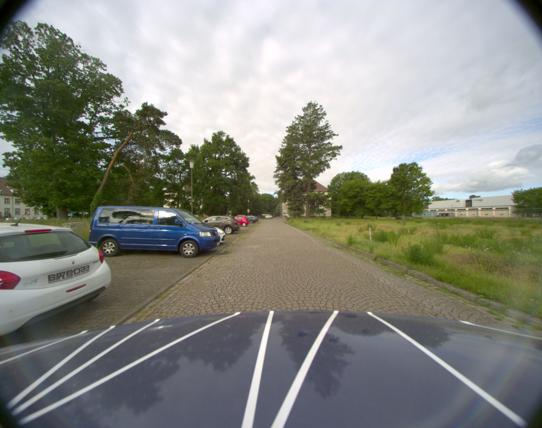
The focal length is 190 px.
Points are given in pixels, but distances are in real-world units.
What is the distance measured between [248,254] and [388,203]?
1533 inches

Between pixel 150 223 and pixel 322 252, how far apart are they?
7.15 metres

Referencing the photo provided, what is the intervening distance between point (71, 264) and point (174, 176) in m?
50.7

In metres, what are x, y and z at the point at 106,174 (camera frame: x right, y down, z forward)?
(-24.78, -6.29, 28.49)

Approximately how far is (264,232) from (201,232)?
35.4 ft

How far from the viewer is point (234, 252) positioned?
9.00m

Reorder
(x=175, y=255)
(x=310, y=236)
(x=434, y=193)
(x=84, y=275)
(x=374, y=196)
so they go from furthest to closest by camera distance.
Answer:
(x=374, y=196) > (x=434, y=193) > (x=310, y=236) > (x=175, y=255) > (x=84, y=275)

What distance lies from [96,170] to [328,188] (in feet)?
214

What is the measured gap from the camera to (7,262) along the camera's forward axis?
95.3 inches

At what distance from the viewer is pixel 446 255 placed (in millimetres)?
6831

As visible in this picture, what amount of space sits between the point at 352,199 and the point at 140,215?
52624 millimetres

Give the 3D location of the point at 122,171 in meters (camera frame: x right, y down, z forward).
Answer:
(-25.63, -7.61, 32.70)

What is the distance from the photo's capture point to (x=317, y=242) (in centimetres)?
1171

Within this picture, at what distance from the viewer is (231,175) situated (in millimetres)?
53998

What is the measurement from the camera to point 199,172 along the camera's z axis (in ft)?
145

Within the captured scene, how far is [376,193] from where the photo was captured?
4813 cm

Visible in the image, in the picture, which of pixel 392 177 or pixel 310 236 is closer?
pixel 310 236

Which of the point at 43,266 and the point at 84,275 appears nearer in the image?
the point at 43,266

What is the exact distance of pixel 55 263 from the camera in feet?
8.91

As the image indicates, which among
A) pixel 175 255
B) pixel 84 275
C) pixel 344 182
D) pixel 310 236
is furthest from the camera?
pixel 344 182

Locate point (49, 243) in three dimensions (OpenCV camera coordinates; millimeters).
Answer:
(-3466, 434, 2960)

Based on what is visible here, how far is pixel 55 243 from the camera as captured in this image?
9.89ft

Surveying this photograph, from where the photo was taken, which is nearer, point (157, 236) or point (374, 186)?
point (157, 236)
